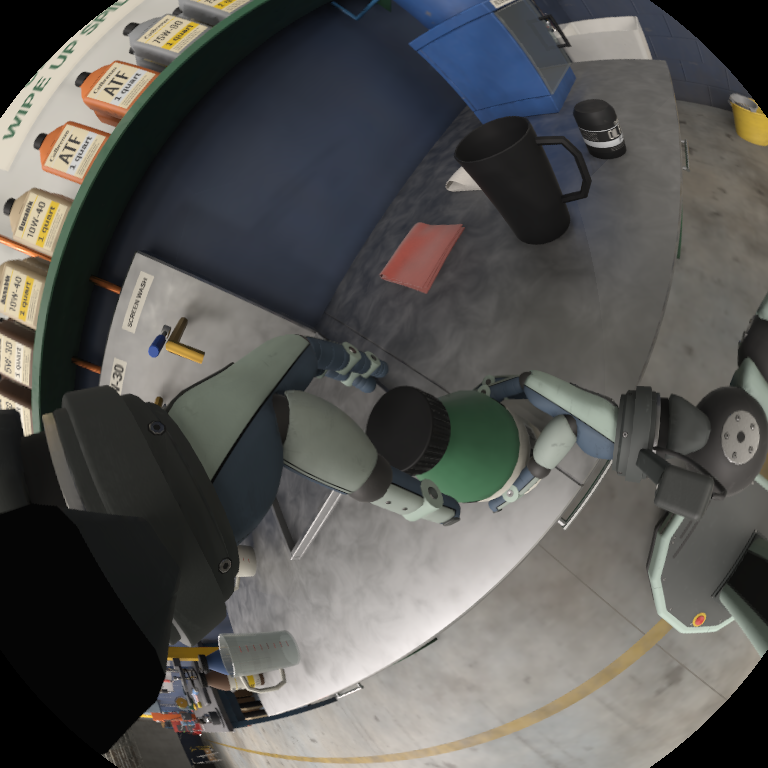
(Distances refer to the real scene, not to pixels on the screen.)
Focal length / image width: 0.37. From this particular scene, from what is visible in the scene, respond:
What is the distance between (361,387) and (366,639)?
1.396 ft

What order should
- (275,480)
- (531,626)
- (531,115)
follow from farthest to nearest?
(531,626), (531,115), (275,480)

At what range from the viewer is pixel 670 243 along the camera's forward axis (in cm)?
18.0

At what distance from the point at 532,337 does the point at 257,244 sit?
0.613 metres

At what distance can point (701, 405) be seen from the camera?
9.4 cm

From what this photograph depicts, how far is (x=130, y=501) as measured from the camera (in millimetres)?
27

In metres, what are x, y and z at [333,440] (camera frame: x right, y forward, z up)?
(-0.015, 0.080, -0.017)

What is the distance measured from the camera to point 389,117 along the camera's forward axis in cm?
54.4

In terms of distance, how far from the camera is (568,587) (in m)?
0.723

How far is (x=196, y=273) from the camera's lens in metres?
0.501

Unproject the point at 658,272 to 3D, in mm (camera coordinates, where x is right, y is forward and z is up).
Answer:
(316, 194, 128)

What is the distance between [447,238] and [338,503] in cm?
51.6

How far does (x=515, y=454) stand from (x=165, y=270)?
0.650 meters

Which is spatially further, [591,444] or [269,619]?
[269,619]

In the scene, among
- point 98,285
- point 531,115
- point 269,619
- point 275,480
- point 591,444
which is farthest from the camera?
point 269,619

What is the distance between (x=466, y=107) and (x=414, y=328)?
90.3 cm

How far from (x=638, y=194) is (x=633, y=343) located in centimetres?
24.3

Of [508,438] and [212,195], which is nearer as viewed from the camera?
[508,438]

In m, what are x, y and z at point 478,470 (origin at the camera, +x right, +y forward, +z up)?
(0.058, 0.160, -0.053)

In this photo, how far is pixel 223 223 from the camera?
50.0 cm

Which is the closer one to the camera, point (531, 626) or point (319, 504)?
point (319, 504)

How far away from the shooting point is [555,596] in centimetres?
74.2

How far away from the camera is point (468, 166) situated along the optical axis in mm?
247
